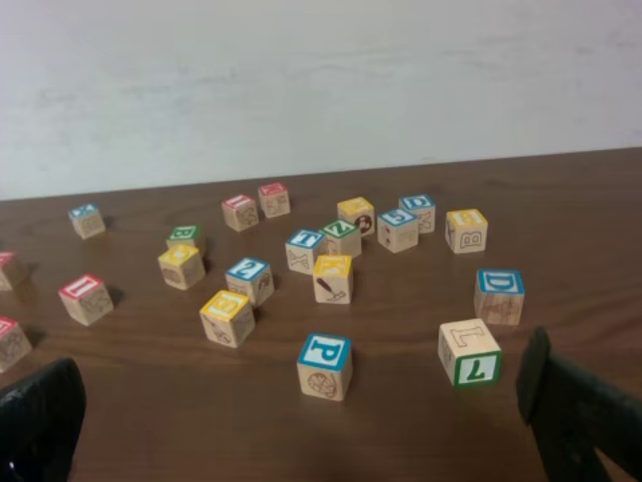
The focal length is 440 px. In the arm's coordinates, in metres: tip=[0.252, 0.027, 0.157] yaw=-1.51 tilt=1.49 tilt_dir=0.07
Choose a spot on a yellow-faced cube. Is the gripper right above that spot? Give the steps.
Yellow-faced cube: at (226, 312)
Where the gripper would land: below the picture
Error right in the picture ~ -0.076 m
Error up in the picture ~ 0.198 m
Picture right, in the arm's axes = (cos(yaw), sin(yaw)) = (cos(-1.51), sin(-1.51)) = (0.061, -0.998)
Picture up, in the arm's axes = (-sin(yaw), cos(yaw)) = (0.998, 0.061)
Move = error right * picture right + error up * picture up = -0.076 * (0.061, -0.998) + 0.198 * (0.998, 0.061) = (0.193, 0.088) m
Goal = tip + move = (0.252, 0.027) + (0.193, 0.088) = (0.445, 0.115) m
Distance to move = sqrt(0.193**2 + 0.088**2) = 0.212 m
Lined up (within 0.02 m)? 0.212 >= 0.02, so no
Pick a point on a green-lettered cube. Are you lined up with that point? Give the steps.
Green-lettered cube: at (470, 352)
Where the gripper would land: below the picture
Error right in the picture ~ 0.089 m
Error up in the picture ~ 0.138 m
Picture right, in the arm's axes = (cos(yaw), sin(yaw)) = (cos(-1.51), sin(-1.51)) = (0.061, -0.998)
Picture up, in the arm's axes = (-sin(yaw), cos(yaw)) = (0.998, 0.061)
Move = error right * picture right + error up * picture up = 0.089 * (0.061, -0.998) + 0.138 * (0.998, 0.061) = (0.143, -0.080) m
Goal = tip + move = (0.252, 0.027) + (0.143, -0.080) = (0.395, -0.053) m
Distance to move = sqrt(0.143**2 + (-0.080)**2) = 0.164 m
Lined up (within 0.02 m)? 0.164 >= 0.02, so no
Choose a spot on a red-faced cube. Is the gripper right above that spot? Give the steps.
Red-faced cube: at (86, 300)
Where the gripper would land: below the picture
Error right in the picture ~ -0.209 m
Error up in the picture ~ 0.238 m
Picture right, in the arm's axes = (cos(yaw), sin(yaw)) = (cos(-1.51), sin(-1.51)) = (0.061, -0.998)
Picture up, in the arm's axes = (-sin(yaw), cos(yaw)) = (0.998, 0.061)
Move = error right * picture right + error up * picture up = -0.209 * (0.061, -0.998) + 0.238 * (0.998, 0.061) = (0.225, 0.223) m
Goal = tip + move = (0.252, 0.027) + (0.225, 0.223) = (0.477, 0.250) m
Distance to move = sqrt(0.225**2 + 0.223**2) = 0.317 m
Lined up (within 0.02 m)? 0.317 >= 0.02, so no
